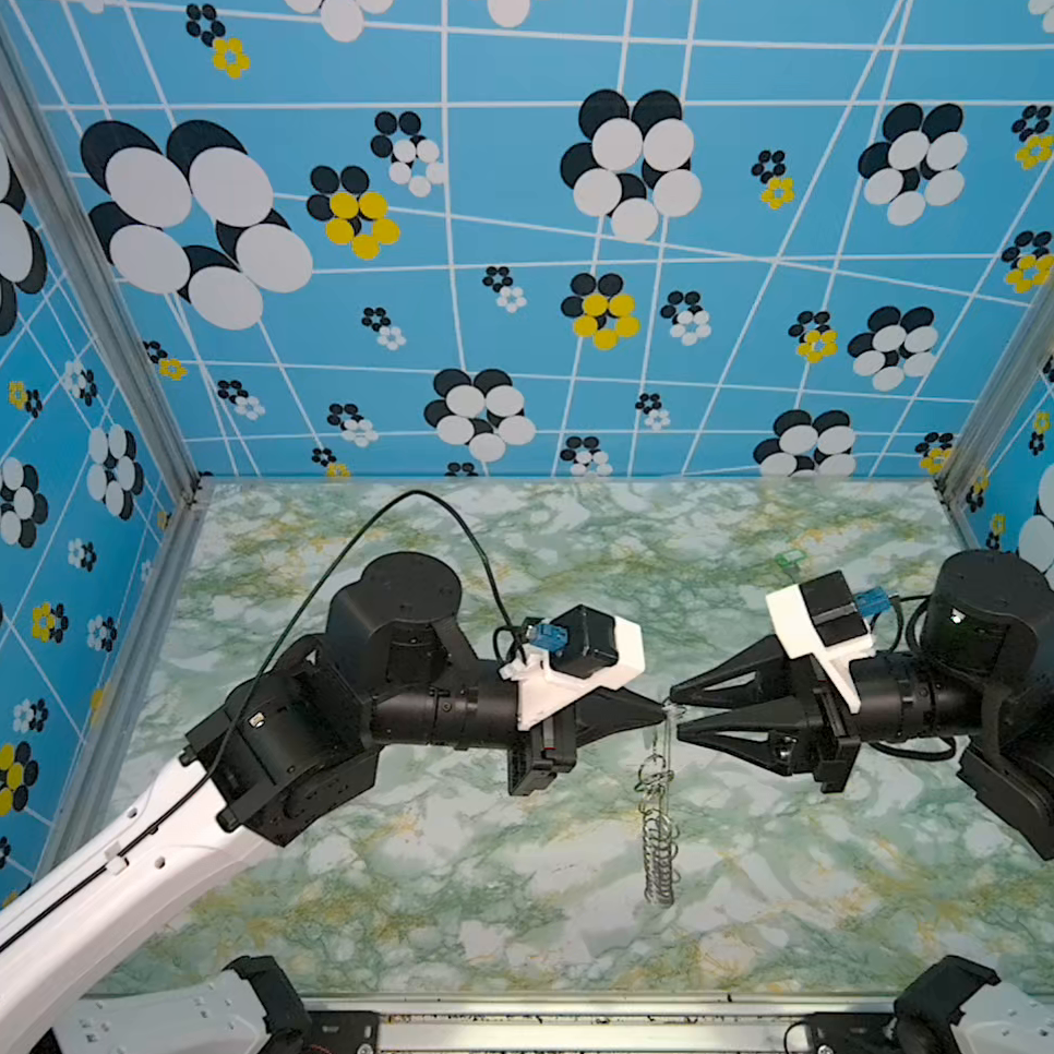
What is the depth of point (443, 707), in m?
0.48
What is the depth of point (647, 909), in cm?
83.5
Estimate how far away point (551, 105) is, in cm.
85.8
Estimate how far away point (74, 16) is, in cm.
78.6
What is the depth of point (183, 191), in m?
0.92
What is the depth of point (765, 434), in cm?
119.7
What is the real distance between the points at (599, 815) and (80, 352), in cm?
83.5
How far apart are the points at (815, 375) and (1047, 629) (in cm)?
75.7
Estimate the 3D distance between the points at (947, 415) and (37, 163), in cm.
119.9
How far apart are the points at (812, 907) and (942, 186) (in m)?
0.81
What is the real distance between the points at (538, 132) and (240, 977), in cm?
87.2
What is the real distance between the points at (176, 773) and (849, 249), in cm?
93.8
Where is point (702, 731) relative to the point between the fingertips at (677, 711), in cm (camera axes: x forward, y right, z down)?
-1.7, 1.3, 0.9
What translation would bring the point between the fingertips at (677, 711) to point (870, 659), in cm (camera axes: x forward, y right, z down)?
-1.9, 12.0, -3.7
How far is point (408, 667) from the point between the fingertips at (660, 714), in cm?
18.9
